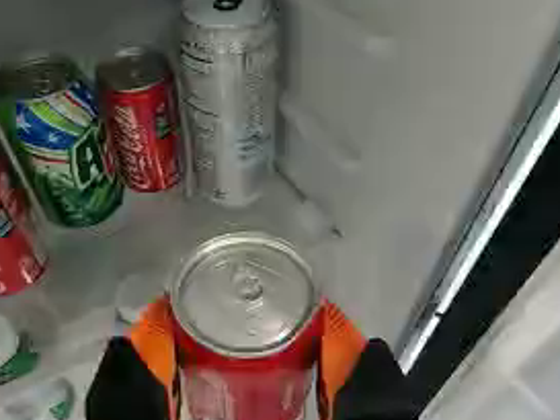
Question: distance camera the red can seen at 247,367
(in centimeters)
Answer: around 15.3 cm

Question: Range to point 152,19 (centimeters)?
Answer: around 47.6 cm

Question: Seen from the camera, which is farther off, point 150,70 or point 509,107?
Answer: point 150,70

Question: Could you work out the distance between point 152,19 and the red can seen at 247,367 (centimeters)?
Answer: around 41.4 cm

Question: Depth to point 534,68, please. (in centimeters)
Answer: around 20.1 cm

